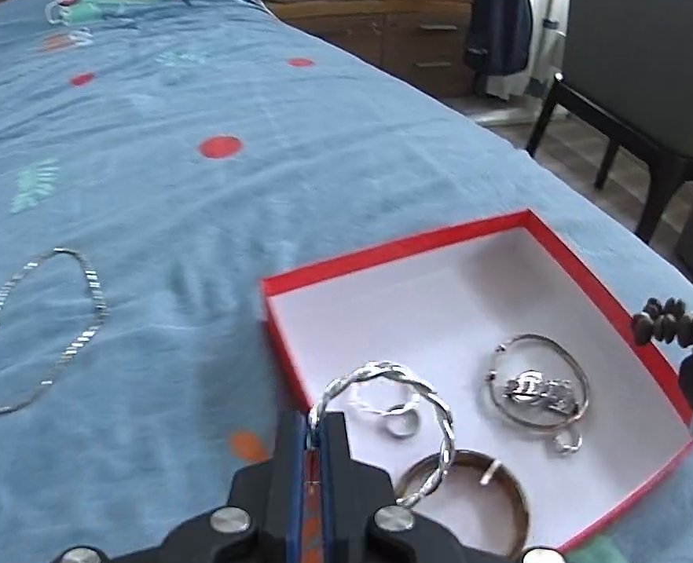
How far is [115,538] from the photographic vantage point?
0.189 metres

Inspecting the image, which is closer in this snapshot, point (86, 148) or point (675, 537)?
point (675, 537)

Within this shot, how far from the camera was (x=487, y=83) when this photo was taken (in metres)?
1.841

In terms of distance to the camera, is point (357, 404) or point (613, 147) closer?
point (357, 404)

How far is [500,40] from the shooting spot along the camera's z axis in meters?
1.481

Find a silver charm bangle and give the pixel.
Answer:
(536, 382)

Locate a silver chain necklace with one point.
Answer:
(37, 331)

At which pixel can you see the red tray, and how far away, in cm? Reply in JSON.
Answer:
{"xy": [398, 257], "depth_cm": 31.3}

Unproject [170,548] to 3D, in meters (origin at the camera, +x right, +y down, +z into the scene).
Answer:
(-0.028, 0.044, 0.067)

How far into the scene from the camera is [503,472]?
0.230 meters

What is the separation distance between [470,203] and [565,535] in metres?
0.279

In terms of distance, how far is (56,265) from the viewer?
32.7cm

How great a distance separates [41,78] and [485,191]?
2.466 ft

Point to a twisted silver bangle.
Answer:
[417, 422]

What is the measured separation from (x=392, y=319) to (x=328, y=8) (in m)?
1.457

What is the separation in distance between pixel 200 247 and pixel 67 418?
0.540 feet

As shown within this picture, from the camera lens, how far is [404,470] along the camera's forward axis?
238 millimetres

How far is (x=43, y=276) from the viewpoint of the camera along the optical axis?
1.044 ft

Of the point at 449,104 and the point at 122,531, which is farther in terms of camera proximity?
the point at 449,104

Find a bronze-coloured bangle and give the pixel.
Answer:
(476, 496)

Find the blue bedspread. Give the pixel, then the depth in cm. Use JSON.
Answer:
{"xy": [82, 147], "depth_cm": 47.5}

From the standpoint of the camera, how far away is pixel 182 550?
67mm

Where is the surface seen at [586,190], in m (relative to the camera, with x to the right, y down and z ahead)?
(0.790, -0.302, 1.428)
